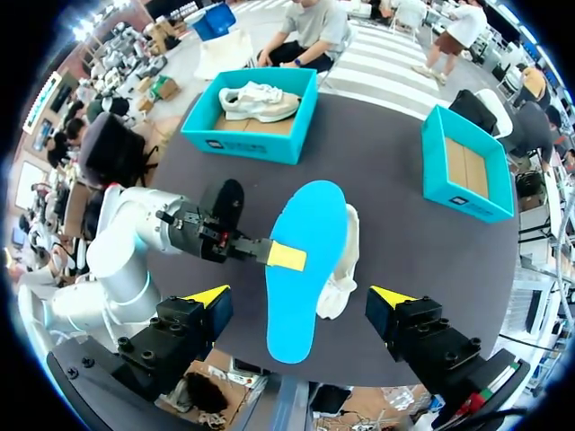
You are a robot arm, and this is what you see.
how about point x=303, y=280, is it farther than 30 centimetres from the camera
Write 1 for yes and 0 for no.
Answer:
0
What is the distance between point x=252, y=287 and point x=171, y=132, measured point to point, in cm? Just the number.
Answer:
204.2
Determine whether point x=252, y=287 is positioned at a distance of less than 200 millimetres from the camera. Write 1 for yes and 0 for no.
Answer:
0
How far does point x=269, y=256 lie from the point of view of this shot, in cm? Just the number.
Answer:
19.2
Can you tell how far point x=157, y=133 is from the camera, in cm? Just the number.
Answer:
159.4
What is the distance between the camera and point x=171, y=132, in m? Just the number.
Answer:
1.566
